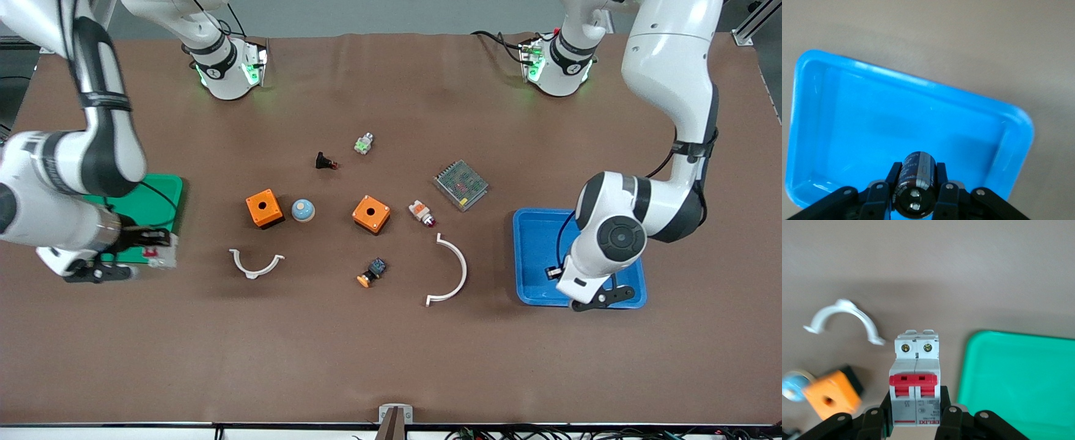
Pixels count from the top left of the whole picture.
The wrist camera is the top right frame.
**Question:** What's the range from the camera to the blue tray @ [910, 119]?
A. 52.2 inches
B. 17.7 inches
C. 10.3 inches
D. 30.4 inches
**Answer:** C

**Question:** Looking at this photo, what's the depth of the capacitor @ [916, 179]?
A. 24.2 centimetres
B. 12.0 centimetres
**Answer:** B

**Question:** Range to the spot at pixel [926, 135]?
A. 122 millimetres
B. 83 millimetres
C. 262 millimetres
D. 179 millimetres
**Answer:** C

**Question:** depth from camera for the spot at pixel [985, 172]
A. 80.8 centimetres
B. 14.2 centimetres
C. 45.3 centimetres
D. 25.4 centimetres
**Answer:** D

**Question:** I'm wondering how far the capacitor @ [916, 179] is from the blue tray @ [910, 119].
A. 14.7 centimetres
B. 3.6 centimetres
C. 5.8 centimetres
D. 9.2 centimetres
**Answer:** A

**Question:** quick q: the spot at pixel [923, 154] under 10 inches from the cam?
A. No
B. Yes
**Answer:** B

